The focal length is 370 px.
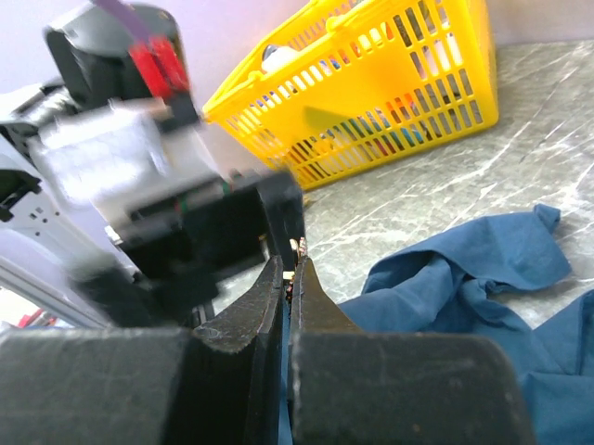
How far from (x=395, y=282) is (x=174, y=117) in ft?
0.87

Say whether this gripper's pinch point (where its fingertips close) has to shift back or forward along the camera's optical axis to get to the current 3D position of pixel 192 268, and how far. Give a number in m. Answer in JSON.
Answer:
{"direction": "forward", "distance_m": 0.061}

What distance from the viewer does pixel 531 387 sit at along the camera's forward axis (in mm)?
262

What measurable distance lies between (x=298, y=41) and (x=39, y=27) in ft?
1.56

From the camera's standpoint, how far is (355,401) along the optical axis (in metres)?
0.03

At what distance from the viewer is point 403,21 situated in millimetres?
420

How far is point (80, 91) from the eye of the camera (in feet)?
0.70

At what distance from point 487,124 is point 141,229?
48.8 centimetres

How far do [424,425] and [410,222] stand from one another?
47.8 cm

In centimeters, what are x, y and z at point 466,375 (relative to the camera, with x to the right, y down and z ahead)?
(1.4, 1.3, 3.1)

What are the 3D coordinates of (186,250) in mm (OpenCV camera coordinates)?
(-65, 17, 201)

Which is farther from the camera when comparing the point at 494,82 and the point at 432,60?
the point at 494,82

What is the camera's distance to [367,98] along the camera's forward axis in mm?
517

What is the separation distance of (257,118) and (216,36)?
11.26 inches

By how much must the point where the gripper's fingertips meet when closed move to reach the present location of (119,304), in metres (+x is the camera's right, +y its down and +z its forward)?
(-0.085, 0.022, 0.027)

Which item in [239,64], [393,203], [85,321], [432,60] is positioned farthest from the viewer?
[85,321]

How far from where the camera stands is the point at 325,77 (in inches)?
19.89

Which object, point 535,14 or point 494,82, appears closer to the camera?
point 494,82

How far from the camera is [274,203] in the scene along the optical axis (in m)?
0.18

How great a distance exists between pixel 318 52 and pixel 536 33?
39.3cm

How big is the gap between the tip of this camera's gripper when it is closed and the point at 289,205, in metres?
0.05

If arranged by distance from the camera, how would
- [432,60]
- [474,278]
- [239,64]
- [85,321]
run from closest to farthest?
1. [474,278]
2. [432,60]
3. [239,64]
4. [85,321]

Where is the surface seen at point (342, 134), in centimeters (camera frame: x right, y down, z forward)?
(6.1, -13.7, 58.4)

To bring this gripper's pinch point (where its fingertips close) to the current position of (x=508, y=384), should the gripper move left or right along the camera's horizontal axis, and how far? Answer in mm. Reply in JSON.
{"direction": "right", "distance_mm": 23}

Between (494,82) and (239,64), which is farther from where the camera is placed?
(239,64)

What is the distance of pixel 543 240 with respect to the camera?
32.3 cm

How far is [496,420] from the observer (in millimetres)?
29
